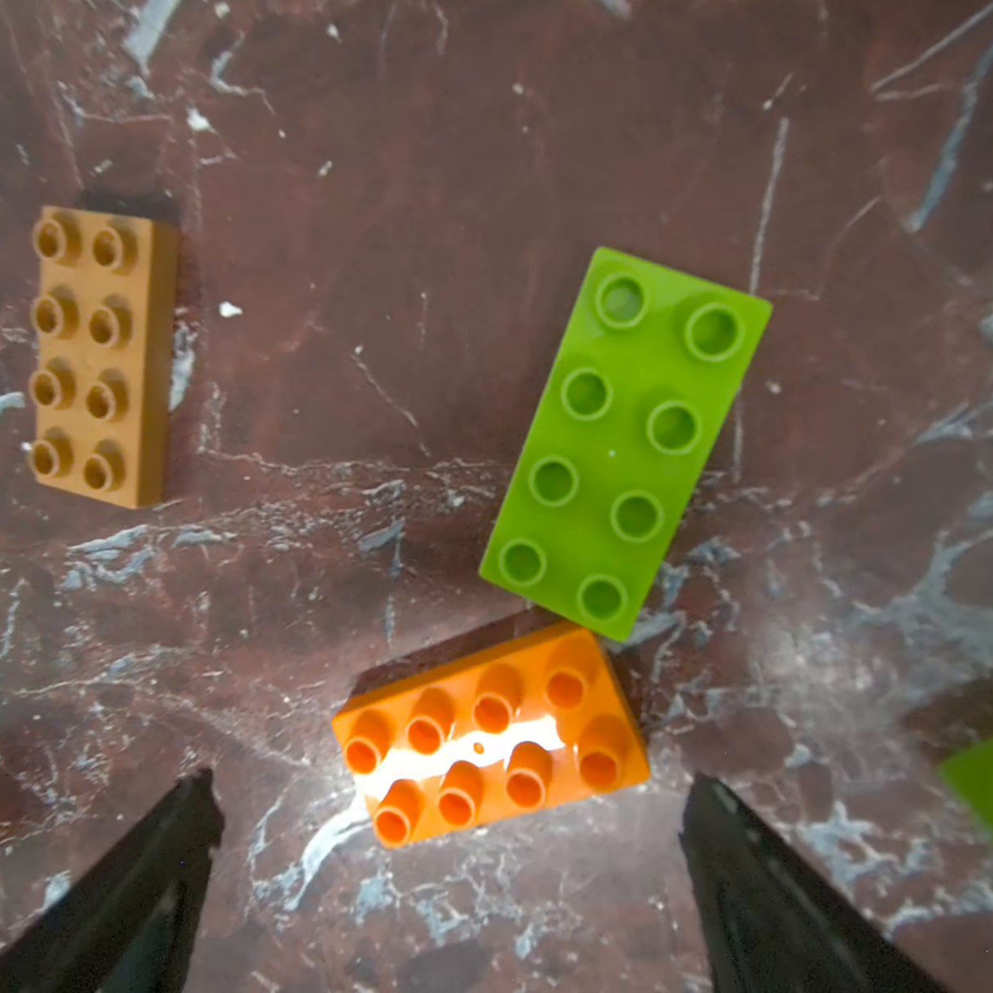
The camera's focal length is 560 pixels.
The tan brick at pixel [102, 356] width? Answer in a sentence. I'd put it at 0.035 m.
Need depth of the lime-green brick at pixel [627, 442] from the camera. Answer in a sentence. I'd estimate 0.103 m.
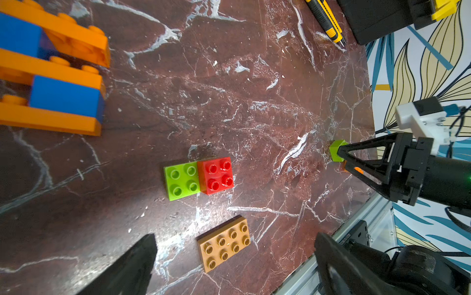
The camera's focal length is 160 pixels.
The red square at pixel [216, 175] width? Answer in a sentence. I'd put it at 0.036 m.
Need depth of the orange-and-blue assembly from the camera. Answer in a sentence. I'd estimate 0.105 m.
